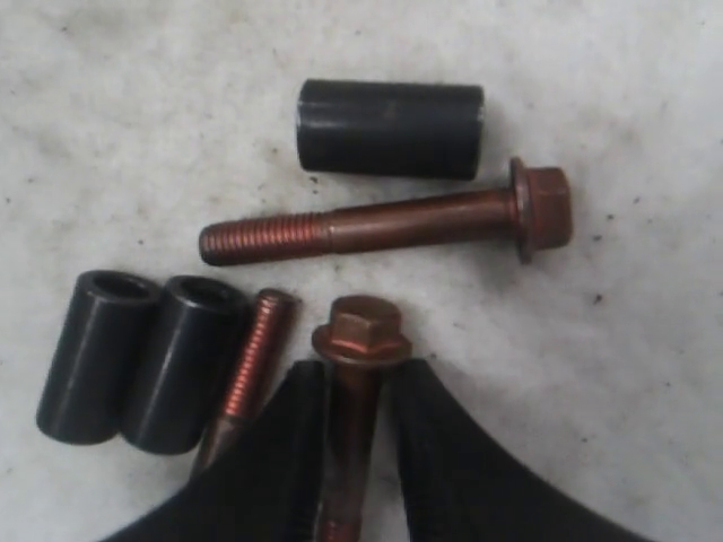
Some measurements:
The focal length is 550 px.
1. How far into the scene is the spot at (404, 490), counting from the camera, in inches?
4.3in
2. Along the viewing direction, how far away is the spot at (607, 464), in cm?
11.8cm
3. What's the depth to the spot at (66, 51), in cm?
12.0cm
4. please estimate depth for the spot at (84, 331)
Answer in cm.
11.2cm
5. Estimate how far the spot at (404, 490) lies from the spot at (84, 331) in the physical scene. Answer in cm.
7.1cm
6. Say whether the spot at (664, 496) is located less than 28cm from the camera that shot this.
yes
